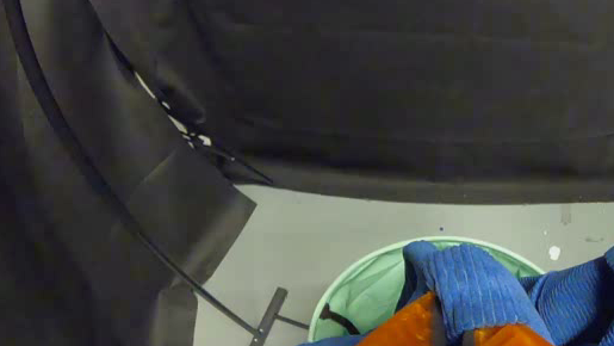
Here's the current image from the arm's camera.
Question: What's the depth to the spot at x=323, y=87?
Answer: The depth is 81.5cm.

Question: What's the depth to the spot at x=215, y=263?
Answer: The depth is 109.4cm.

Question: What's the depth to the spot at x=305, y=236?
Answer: The depth is 109.7cm.

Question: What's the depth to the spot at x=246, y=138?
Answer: The depth is 101.2cm.

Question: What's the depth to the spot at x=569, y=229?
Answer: The depth is 94.9cm.

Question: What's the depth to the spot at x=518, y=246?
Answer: The depth is 95.5cm.

